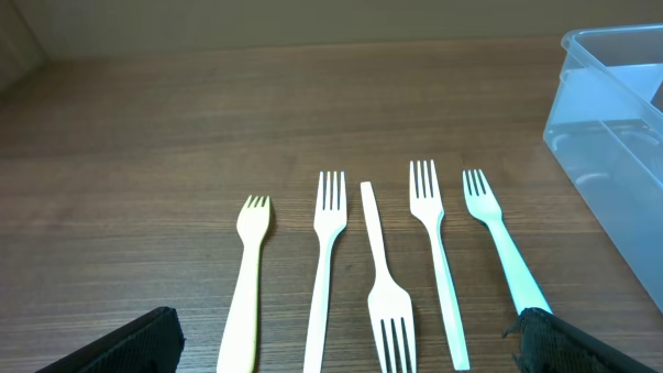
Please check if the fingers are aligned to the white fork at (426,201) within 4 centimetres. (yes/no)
No

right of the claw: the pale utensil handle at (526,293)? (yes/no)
Yes

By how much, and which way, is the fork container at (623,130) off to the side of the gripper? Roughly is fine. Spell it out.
Nineteen centimetres right

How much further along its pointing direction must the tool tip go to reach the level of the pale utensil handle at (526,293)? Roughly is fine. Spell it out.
Eleven centimetres

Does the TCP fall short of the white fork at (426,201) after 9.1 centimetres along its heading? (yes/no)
Yes

